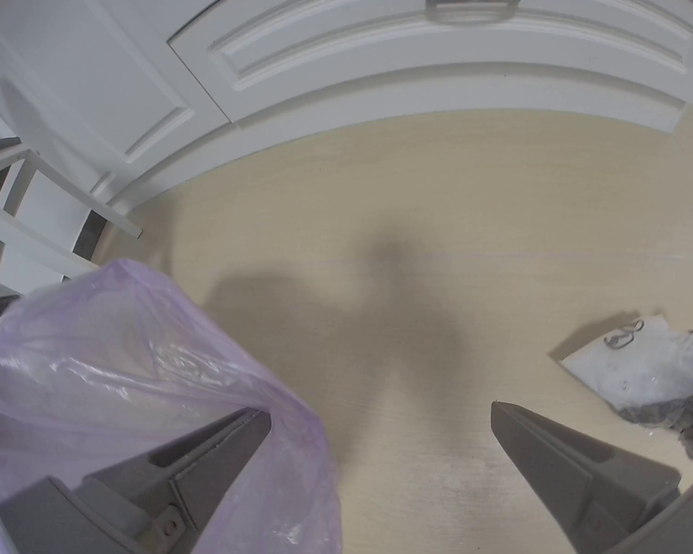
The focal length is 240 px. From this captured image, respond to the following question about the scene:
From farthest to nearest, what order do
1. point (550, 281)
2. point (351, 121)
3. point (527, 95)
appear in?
point (351, 121) > point (527, 95) > point (550, 281)

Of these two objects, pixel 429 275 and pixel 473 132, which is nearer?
pixel 429 275

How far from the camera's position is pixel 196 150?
44.6cm

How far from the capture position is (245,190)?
411mm

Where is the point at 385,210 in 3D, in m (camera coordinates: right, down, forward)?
(0.045, -0.079, 0.279)

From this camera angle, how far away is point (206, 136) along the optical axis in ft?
1.349

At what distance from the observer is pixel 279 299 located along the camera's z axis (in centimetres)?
28.7

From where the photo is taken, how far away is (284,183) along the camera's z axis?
1.222 feet

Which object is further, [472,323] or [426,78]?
[426,78]

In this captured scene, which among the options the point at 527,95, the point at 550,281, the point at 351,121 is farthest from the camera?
the point at 351,121

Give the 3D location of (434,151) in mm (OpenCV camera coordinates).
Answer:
(114, -171, 290)

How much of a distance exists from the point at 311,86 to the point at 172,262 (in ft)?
1.300

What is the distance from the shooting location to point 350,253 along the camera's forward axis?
0.273 metres

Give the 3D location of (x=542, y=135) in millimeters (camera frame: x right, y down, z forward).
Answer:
(264, -202, 240)

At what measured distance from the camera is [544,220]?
7.96 inches

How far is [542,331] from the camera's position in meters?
0.167

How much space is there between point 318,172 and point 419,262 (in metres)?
0.218

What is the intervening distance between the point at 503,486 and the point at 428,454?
7.3cm

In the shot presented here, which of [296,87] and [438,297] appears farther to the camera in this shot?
[296,87]

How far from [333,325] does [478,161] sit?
0.267 m

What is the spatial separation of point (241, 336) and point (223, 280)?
0.099 m

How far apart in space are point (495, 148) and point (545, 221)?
12.5 cm

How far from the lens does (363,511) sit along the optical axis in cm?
16.4
